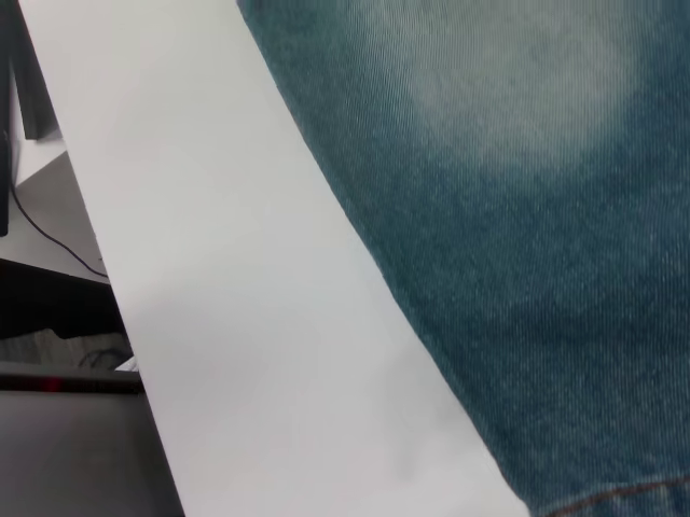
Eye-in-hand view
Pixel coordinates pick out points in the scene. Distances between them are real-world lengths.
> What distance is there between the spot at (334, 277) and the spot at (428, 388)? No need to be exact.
2 inches.
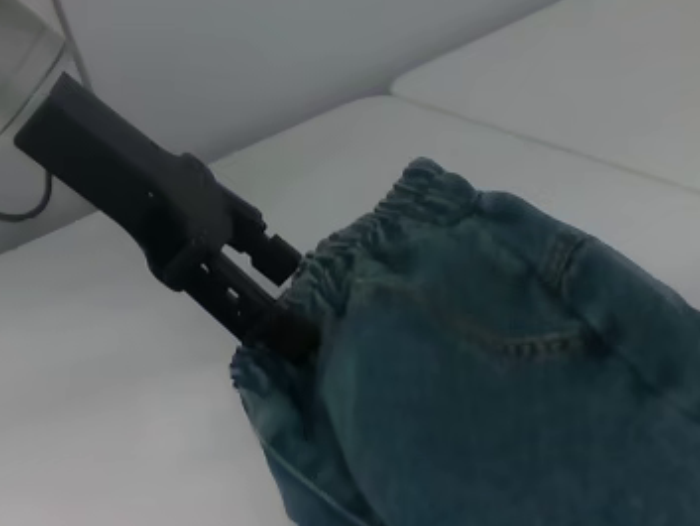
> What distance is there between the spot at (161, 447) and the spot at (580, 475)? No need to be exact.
7 inches.
